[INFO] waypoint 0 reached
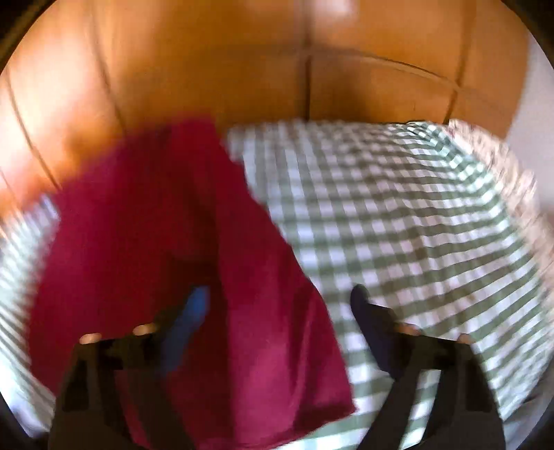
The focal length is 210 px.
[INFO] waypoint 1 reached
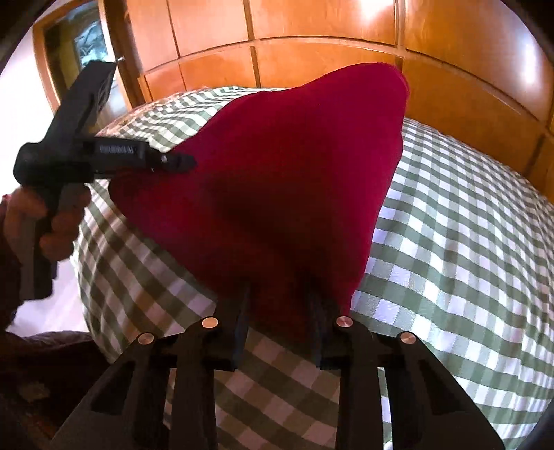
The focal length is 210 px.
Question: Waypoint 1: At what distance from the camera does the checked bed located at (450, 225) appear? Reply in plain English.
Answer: Around 6.0 inches.

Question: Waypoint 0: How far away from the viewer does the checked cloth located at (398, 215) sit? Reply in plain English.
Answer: Looks like 8.8 inches.

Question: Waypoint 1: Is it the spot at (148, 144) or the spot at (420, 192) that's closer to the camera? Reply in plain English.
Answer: The spot at (148, 144), I think.

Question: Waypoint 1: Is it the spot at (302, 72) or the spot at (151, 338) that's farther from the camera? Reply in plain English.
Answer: The more distant is the spot at (302, 72).

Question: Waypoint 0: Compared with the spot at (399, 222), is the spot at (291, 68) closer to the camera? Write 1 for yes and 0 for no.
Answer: 0

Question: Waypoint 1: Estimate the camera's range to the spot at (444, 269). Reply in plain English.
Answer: 5.0 inches, roughly.

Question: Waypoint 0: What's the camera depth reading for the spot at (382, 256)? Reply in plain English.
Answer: Approximately 7.8 inches.

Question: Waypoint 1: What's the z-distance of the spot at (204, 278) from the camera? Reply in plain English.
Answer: Roughly 5.7 inches from the viewpoint.

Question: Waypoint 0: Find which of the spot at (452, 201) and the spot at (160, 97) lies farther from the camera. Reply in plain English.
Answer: The spot at (160, 97) is the farther one.

